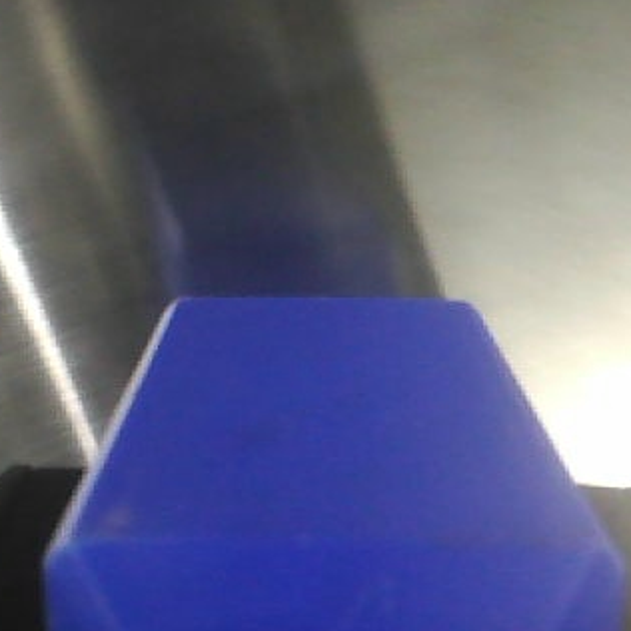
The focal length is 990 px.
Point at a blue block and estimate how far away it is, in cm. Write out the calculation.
Pixel: (336, 576)
Edges: (46, 577), (622, 577)
Apparent size = 622 - 46 = 576 px
Real size ≈ 4.2 cm
Distance = focal length · real size / apparent size = 990 · 4.2 / 576 = 7.2 cm
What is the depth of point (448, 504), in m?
0.078
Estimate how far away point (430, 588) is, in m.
0.071
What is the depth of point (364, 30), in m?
0.155
